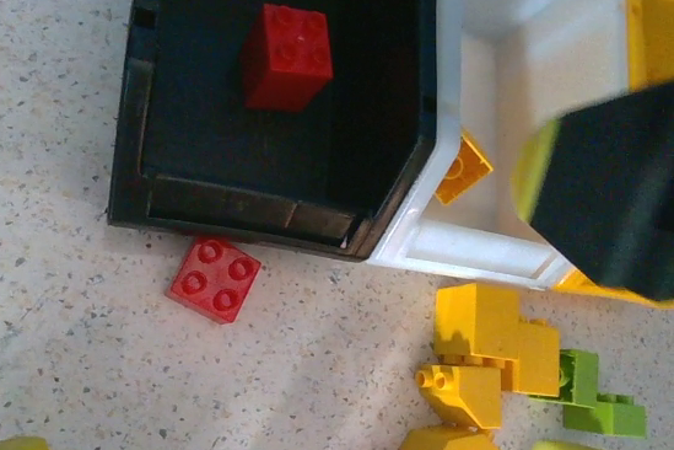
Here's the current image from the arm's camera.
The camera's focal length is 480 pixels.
### Is the red brick at (214, 279) small enough across to fit between gripper fingers set to 6 cm?
yes

### Picture-wise, does getting the red brick at (214, 279) to the black bin at (255, 198) require moving it down or up?
up

